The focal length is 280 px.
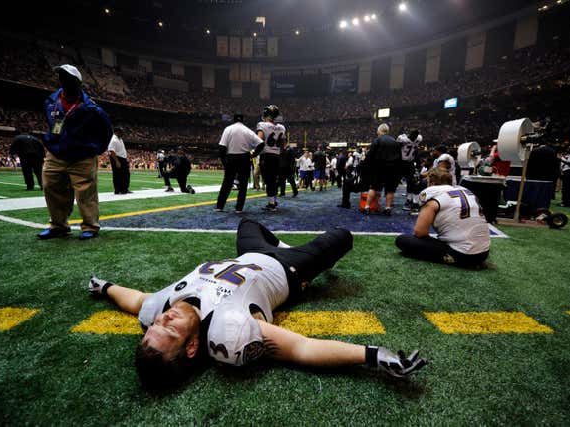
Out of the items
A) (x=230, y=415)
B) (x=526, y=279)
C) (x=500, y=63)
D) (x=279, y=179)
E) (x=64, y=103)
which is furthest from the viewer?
(x=500, y=63)

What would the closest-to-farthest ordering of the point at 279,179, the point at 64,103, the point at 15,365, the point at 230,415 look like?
the point at 230,415 → the point at 15,365 → the point at 64,103 → the point at 279,179

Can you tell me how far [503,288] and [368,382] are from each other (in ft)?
5.45

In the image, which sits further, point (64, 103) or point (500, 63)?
point (500, 63)

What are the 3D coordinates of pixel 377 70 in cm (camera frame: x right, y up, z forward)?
(1266, 1965, 3745)

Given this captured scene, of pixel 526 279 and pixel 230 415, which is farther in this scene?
pixel 526 279

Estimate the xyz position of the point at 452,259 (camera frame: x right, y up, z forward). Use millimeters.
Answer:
(1584, -433, 2554)

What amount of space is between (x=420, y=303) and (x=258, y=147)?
12.3 feet

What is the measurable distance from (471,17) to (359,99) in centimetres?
1478

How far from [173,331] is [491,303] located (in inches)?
79.2

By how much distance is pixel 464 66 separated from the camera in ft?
98.8

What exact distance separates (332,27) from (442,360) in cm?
4492

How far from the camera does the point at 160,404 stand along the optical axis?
3.47ft

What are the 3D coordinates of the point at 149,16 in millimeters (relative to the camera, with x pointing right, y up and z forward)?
(-16794, 24586, 34867)

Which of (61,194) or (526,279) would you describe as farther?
(61,194)

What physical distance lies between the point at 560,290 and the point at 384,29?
131ft

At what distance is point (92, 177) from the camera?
126 inches

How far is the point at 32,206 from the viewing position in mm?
5082

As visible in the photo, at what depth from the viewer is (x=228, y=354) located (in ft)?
3.68

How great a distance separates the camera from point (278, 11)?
1426 inches

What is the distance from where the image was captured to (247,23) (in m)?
39.1

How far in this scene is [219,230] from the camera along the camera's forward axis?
3.73 meters

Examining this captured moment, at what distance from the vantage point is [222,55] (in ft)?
137
